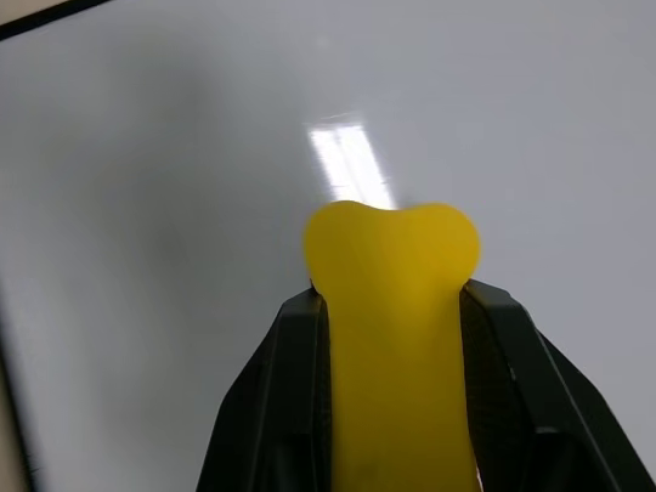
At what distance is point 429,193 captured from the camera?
116mm

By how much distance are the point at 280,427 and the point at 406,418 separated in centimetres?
3.0

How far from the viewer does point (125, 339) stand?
0.360 feet

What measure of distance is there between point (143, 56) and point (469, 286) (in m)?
0.099

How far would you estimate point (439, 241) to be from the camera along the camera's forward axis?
91 mm

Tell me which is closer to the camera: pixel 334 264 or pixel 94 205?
pixel 334 264

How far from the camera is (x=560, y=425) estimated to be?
60 millimetres

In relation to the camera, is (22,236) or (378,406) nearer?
(378,406)

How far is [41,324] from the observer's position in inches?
4.40

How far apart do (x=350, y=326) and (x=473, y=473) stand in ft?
0.109

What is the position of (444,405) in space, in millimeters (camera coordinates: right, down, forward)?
(21, 28, 84)

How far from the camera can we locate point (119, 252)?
11.5cm

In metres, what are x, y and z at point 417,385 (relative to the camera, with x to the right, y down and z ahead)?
(0.016, 0.025, 0.085)

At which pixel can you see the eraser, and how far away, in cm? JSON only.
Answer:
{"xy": [391, 367], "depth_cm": 8.6}

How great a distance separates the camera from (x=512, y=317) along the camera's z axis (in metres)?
0.077

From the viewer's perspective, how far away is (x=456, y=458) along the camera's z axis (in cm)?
8.1

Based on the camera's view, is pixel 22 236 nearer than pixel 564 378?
No
